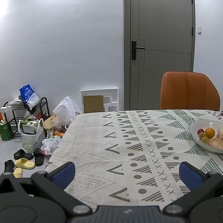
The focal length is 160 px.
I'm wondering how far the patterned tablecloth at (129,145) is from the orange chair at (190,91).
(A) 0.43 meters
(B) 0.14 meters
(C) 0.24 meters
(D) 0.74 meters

D

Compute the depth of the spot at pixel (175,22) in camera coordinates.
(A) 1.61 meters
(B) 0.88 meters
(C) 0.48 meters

A

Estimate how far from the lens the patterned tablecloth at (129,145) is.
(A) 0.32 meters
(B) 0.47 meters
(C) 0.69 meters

B

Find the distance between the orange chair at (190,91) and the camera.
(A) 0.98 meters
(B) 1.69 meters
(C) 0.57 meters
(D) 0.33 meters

A

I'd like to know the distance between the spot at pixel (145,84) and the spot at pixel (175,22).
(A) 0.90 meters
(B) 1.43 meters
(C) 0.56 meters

A

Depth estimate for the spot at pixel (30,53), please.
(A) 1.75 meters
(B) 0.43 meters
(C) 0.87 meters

A

